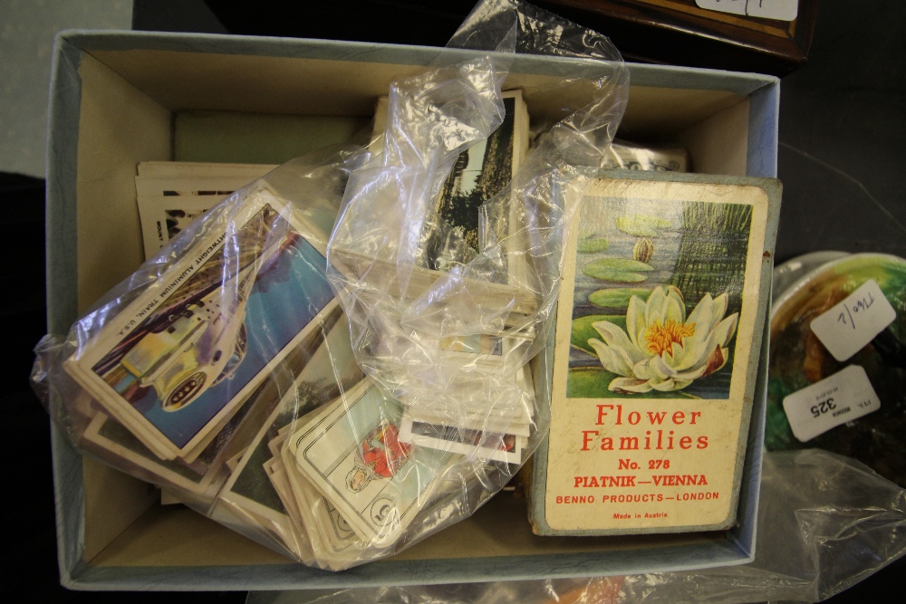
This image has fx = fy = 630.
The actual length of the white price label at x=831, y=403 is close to 3 cm.
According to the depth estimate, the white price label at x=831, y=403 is 23 cm from the camera.
